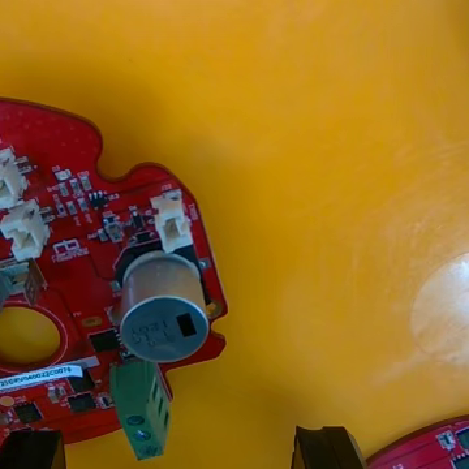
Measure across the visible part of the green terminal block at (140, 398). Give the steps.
Physical span ≈ 2.1 cm
Edges: (130, 362), (157, 454)
Span in the image = √((157 − 130)² + (454 − 362)²) = 96 px
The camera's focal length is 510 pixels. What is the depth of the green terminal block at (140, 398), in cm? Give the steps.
Depth = focal length × physical span / span in the image = 510 × 2.1 / 96 = 11.2 cm
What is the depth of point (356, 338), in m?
0.125
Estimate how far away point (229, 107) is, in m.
0.104
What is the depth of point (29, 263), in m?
0.100
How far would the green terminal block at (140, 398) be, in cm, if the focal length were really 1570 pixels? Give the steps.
Depth = focal length × physical span / span in the image = 1570 × 2.1 / 96 = 34.3 cm
